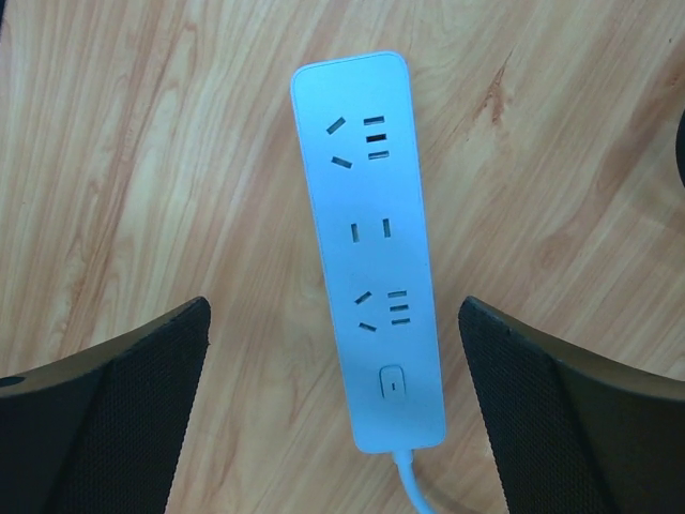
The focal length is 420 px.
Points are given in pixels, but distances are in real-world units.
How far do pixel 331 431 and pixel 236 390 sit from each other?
57 mm

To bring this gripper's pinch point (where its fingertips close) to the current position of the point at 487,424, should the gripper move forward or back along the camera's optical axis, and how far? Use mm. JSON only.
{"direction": "back", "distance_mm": 24}

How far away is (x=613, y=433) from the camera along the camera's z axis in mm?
68

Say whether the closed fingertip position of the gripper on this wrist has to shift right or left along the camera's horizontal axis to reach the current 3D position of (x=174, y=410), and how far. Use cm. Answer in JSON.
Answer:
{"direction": "left", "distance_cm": 4.6}

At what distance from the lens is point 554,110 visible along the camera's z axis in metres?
0.175

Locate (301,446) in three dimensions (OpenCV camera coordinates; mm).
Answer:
(-20, 106, 230)

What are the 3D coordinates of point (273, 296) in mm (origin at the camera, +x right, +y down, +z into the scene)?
(-32, 20, 205)

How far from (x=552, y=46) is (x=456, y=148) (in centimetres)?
5.5

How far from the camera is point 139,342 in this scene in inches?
3.99

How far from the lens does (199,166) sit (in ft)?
0.616

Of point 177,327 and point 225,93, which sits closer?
point 177,327

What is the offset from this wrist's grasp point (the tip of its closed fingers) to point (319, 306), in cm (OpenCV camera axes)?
(-0.8, 0.5, 5.6)

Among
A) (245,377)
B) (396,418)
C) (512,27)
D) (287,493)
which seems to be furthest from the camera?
(287,493)

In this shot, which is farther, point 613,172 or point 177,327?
point 613,172

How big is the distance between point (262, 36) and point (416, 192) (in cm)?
9.1

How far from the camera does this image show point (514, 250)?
0.635ft

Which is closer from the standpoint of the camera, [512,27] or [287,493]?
[512,27]

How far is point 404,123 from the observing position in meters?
0.153

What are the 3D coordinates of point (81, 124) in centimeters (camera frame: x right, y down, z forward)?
(-11.5, -5.9, 18.4)

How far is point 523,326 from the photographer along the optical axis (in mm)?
116

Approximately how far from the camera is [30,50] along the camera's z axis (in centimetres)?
17.6

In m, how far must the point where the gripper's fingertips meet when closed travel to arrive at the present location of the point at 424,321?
0.047

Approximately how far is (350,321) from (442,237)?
0.194ft

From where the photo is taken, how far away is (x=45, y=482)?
68 millimetres

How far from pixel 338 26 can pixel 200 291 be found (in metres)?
0.136

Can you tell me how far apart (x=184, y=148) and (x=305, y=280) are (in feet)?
0.268

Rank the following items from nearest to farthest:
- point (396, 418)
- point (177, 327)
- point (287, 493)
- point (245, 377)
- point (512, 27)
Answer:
point (177, 327) < point (512, 27) < point (396, 418) < point (245, 377) < point (287, 493)
